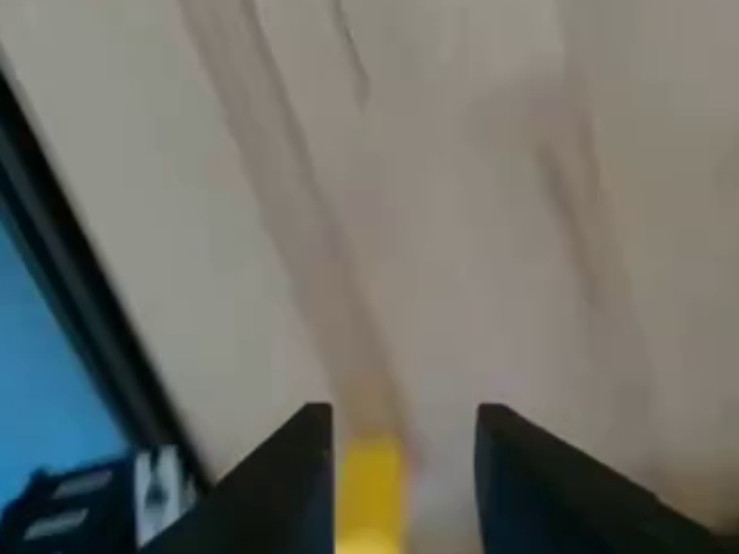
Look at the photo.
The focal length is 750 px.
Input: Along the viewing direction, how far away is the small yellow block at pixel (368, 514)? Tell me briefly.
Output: About 27.8 cm.
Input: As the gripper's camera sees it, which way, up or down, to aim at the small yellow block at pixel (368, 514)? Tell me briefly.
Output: Down from the camera's view.
